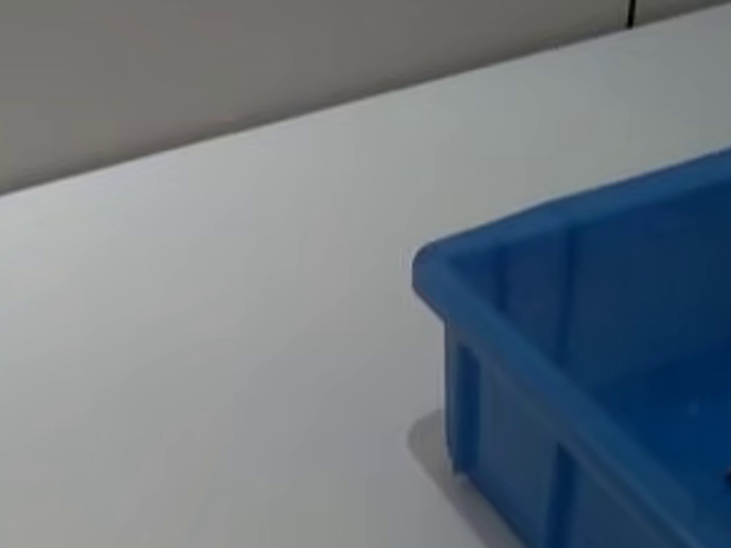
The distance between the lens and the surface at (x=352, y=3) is 53 centimeters.
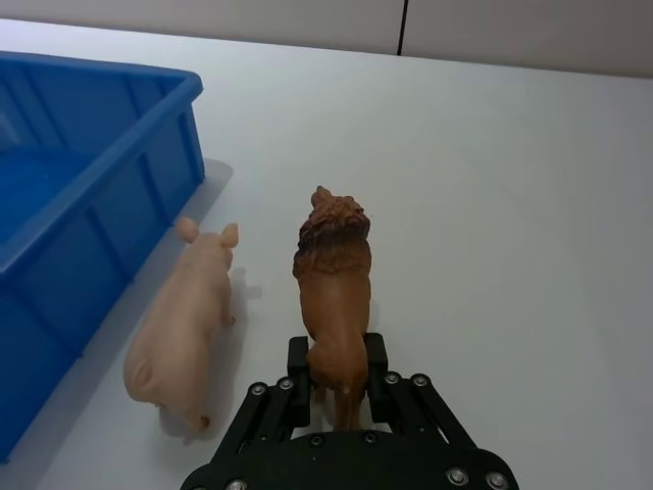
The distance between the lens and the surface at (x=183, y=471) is 16 centimeters.
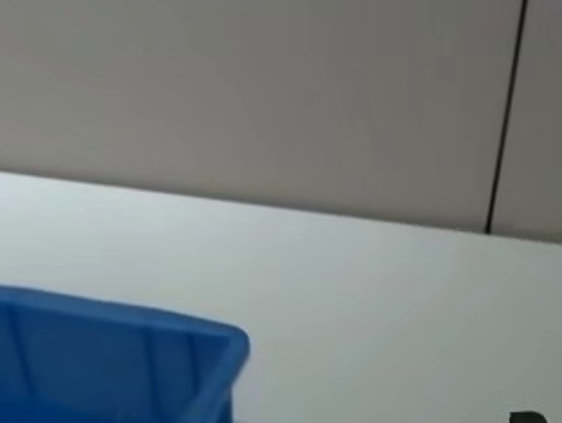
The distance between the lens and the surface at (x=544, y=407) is 39 centimeters.
